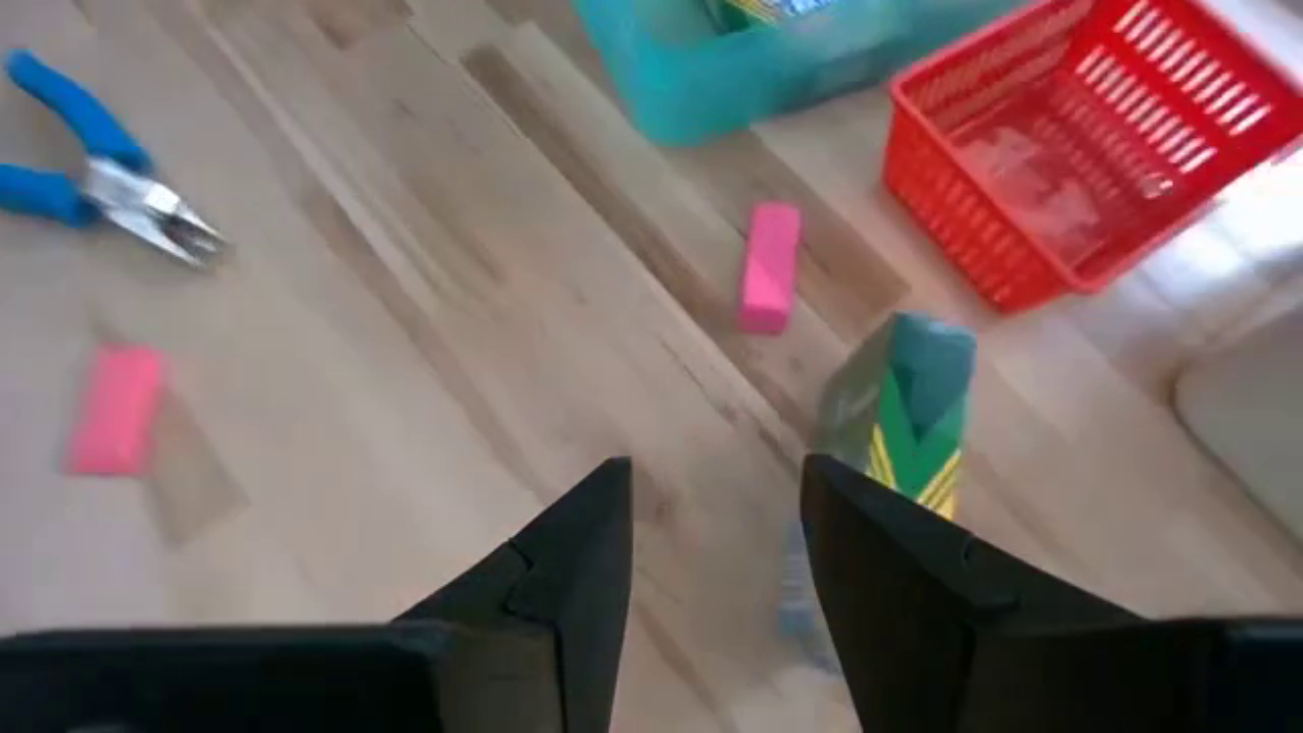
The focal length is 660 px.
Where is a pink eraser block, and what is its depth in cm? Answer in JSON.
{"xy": [119, 404], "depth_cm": 25.6}
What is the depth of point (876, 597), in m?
0.077
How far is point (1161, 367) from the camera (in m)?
0.285
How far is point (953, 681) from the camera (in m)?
0.062
